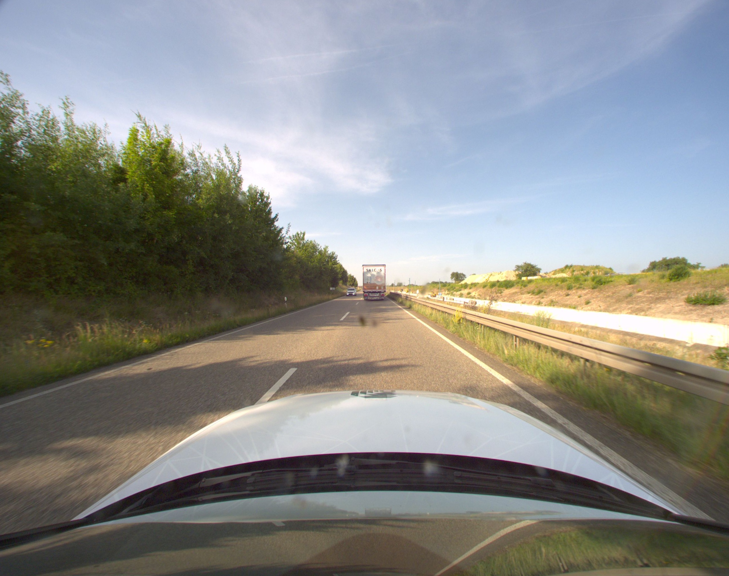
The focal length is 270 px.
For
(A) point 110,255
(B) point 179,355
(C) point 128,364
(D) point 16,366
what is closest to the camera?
(D) point 16,366

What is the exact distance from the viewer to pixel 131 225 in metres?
10.0

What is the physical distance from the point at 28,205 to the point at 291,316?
33.7ft

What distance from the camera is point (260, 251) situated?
74.1 ft

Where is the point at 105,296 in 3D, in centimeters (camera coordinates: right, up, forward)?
(-1018, -38, 1053)

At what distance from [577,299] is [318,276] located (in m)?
52.3

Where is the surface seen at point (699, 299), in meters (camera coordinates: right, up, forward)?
(42.81, -1.61, 35.37)

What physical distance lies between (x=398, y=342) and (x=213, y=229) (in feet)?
43.0

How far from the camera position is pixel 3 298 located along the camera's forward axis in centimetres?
753

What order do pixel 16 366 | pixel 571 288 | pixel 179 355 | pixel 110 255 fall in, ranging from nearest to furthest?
pixel 16 366 → pixel 179 355 → pixel 110 255 → pixel 571 288

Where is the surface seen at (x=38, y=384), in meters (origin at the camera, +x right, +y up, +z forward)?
(-5.49, -1.61, 4.52)

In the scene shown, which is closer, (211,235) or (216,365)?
(216,365)

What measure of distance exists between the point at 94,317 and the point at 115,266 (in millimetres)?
2909

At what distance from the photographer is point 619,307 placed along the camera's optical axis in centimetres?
4431

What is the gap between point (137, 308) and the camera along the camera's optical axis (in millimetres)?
10777

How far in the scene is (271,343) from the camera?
7876 mm

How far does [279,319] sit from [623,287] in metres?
63.2

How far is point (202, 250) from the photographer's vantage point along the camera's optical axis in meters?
16.0

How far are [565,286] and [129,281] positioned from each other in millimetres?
79180

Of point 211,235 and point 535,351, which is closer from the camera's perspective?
point 535,351

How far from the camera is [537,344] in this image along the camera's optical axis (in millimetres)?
5491

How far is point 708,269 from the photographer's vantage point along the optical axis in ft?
137

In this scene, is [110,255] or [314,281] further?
[314,281]
